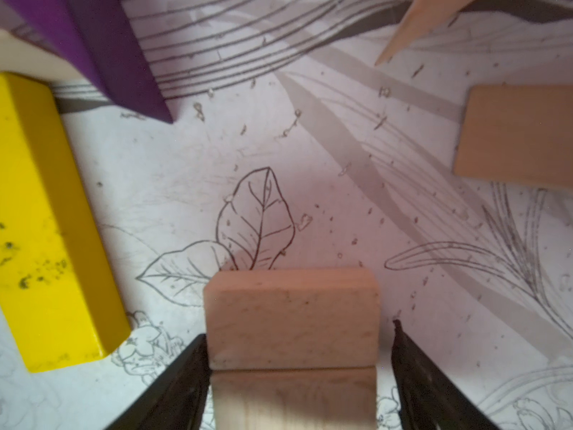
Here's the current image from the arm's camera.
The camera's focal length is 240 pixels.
### how far is the hand from the small beige block at x=283, y=318 at the finger tips
2.2 cm.

